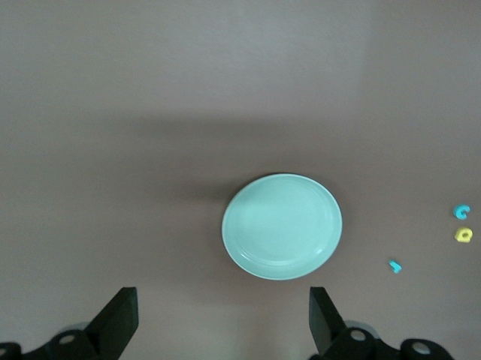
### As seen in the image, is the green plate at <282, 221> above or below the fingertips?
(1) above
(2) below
(1) above

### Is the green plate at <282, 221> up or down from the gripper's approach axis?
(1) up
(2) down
(2) down

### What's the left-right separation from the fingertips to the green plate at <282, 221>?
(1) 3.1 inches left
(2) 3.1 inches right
(2) 3.1 inches right

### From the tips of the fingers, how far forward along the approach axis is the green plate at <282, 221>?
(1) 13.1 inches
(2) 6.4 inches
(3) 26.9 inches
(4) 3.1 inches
(1) 13.1 inches

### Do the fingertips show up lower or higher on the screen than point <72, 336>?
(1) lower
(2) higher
(2) higher

